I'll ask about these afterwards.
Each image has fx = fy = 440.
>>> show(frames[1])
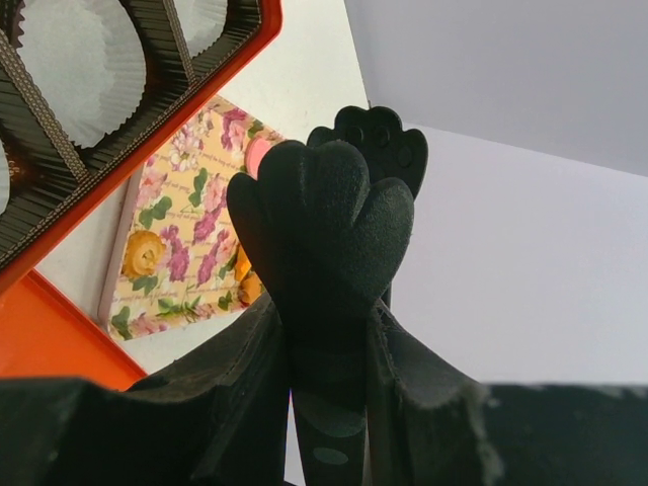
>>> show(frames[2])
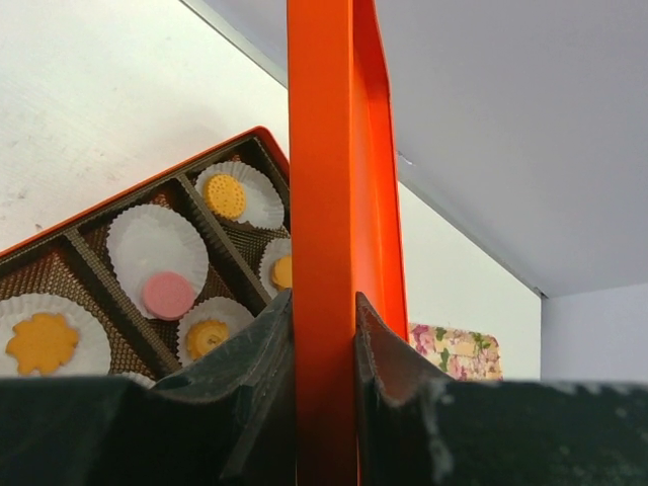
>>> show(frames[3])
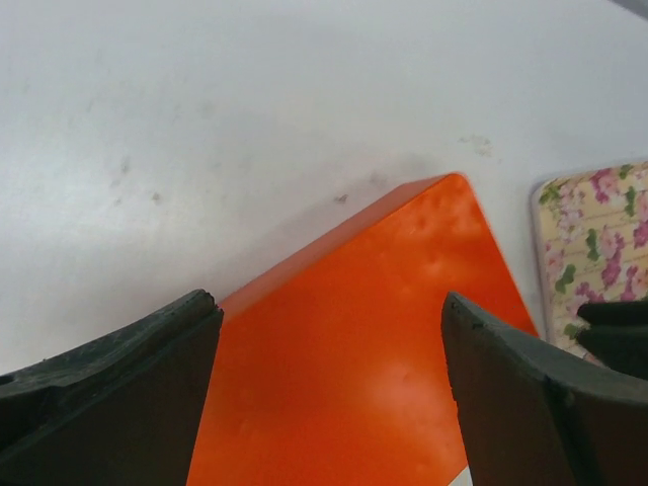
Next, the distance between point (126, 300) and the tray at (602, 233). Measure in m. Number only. 0.486
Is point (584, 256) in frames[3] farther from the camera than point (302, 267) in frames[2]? Yes.
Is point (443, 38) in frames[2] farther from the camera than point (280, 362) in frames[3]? Yes.
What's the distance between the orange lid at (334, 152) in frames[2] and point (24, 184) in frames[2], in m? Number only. 0.360
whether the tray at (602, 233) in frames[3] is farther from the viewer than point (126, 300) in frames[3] Yes.
